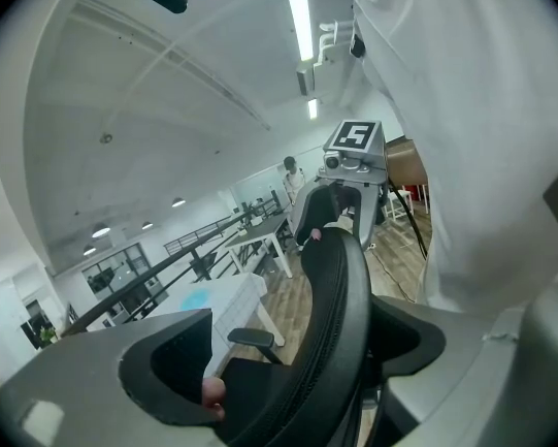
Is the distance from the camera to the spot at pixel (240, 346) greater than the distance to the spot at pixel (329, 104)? No
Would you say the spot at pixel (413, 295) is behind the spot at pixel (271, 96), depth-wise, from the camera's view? No
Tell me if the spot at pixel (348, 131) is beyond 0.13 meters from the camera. Yes
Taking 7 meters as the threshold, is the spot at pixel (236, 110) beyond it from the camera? No
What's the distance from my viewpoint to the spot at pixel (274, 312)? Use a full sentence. The spot at pixel (274, 312) is at a depth of 1.56 meters.
